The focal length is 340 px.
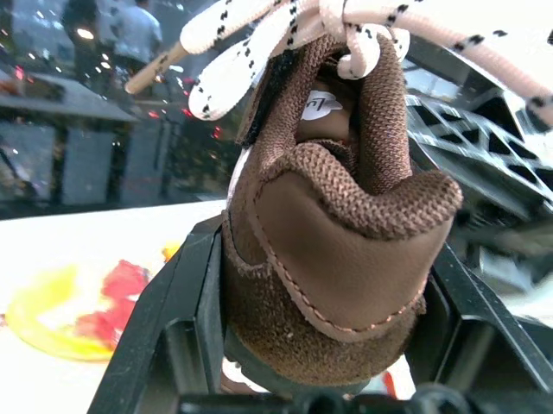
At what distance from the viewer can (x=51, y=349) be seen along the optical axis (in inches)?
12.59

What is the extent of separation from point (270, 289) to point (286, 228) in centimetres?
1.4

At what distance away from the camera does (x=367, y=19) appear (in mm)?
61

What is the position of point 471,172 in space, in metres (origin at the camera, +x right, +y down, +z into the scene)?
(0.058, -0.010, 0.100)

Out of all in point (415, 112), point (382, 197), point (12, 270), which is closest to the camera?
point (382, 197)

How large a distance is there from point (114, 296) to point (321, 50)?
0.38m

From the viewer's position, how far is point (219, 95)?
7.1 cm

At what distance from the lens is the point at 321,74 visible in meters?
0.09

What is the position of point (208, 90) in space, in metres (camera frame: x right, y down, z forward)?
(-0.014, -0.024, 0.071)

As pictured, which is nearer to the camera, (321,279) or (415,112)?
(321,279)

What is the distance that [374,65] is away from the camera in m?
0.08

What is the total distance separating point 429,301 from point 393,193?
0.087 ft

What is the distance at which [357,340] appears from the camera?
0.06 m

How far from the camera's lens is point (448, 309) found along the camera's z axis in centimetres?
6.5

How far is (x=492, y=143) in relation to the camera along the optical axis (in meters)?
0.11

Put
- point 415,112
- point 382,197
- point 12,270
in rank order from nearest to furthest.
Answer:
point 382,197 → point 415,112 → point 12,270

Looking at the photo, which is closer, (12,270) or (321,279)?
(321,279)

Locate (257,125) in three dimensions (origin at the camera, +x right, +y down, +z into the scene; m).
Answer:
(-0.005, -0.020, 0.086)

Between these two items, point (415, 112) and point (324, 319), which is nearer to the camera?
point (324, 319)

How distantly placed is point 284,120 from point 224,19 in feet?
0.08

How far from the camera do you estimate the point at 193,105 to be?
7.2 cm
